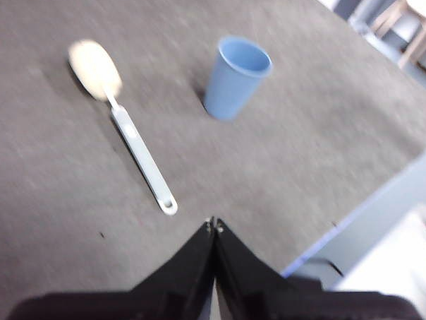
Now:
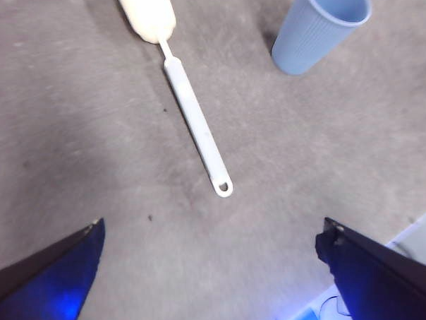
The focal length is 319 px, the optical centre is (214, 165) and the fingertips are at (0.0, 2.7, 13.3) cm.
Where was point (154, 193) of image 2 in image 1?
[105, 215]
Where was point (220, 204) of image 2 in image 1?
[166, 220]
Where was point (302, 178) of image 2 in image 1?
[238, 196]
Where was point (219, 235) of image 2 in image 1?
[167, 245]
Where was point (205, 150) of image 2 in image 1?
[151, 177]
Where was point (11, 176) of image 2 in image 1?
out of view
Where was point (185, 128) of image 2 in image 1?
[132, 162]
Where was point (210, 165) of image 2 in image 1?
[156, 189]
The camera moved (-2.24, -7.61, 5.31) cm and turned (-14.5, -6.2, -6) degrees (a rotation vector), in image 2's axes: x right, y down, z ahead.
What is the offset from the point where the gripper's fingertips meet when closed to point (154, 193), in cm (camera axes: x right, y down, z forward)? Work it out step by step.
Same point in image 1: (105, 215)
Lens distortion: small
Corrected for the turn = (105, 215) rotated by (14.5, 6.2, 6) degrees = (142, 124)
Disparity in y = 124 - 193 = -69 px
Pixels from centre = 124 - 165 = -41 px
Depth = (focal length * move down - pixels from centre * move ahead) / disparity = (319 * (-7.61) - (-41) * 5.31) / (-69) = (-2427.59 - (-217.71)) / (-69) = -2209.88 / (-69) = 32.0 cm
Right of the camera = (x - centre x) * depth / focal length = (154 - 214) * 32.0 / 319 = -6.0 cm
Down from the camera = (y - centre y) * depth / focal length = (193 - 165) * 32.0 / 319 = 2.8 cm
Offset = (right, down, depth) - fingertips = (-6.0, 2.8, 32.0) - (0.0, 2.7, 13.3) = (-6.0, 0.1, 18.7) cm
Between the fingers? no
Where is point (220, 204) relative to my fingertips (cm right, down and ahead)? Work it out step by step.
Same point in image 1: (166, 220)
Lens distortion: small
Corrected for the turn = (166, 220) rotated by (14.5, 6.2, 6) degrees = (200, 135)
Disparity in y = 135 - 204 = -69 px
Pixels from centre = 135 - 165 = -30 px
Depth = (focal length * move down - pixels from centre * move ahead) / disparity = (319 * (-7.61) - (-30) * 5.31) / (-69) = (-2427.59 - (-159.3)) / (-69) = -2268.29 / (-69) = 32.9 cm
Right of the camera = (x - centre x) * depth / focal length = (220 - 214) * 32.9 / 319 = 0.6 cm
Down from the camera = (y - centre y) * depth / focal length = (204 - 165) * 32.9 / 319 = 4.0 cm
Offset = (right, down, depth) - fingertips = (0.6, 4.0, 32.9) - (0.0, 2.7, 13.3) = (0.6, 1.3, 19.6) cm
Between the fingers? no
